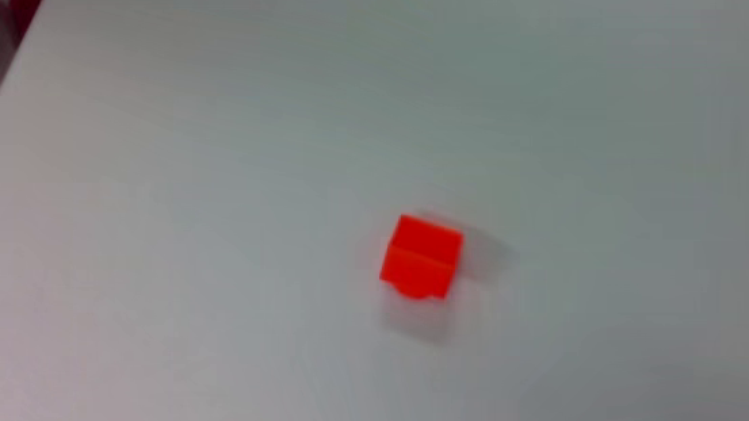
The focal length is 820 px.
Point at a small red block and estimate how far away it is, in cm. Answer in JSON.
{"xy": [420, 266], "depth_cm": 17.8}
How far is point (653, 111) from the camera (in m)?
0.20
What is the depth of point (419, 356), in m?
0.19
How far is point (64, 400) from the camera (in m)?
0.18
